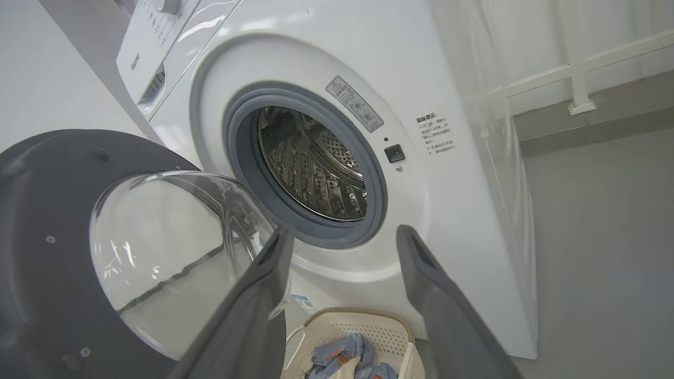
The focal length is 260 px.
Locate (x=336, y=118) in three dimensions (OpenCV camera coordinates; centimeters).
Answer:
(0.2, -9.1, 34.6)

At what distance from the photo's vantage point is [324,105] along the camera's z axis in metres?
0.344

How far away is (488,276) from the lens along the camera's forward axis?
0.357 metres

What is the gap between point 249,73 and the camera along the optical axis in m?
0.367

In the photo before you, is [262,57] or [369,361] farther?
[369,361]

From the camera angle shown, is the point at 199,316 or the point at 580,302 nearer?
the point at 199,316

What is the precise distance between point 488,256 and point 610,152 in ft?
2.667

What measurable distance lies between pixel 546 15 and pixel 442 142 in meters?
0.928

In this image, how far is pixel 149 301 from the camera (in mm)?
264

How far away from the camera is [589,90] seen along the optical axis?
901 mm

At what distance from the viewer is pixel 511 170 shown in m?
0.437

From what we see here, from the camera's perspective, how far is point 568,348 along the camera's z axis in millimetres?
437

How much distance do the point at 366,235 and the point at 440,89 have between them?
287 mm

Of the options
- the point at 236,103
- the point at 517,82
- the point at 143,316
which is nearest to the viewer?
the point at 143,316

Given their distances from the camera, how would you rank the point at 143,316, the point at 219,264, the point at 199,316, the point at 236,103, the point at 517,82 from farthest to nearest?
the point at 517,82 > the point at 236,103 > the point at 219,264 > the point at 199,316 > the point at 143,316

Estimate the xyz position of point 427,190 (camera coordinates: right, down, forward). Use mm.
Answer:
(120, 5, 337)

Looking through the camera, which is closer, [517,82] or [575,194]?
[575,194]

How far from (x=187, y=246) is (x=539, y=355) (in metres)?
0.610

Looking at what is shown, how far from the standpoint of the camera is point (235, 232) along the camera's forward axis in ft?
1.232

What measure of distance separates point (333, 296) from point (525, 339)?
384mm

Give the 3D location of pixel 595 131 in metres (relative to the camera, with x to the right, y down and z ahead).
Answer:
(0.857, -0.181, 0.817)

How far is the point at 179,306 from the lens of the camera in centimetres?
28.4

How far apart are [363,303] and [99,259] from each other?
48.7 cm
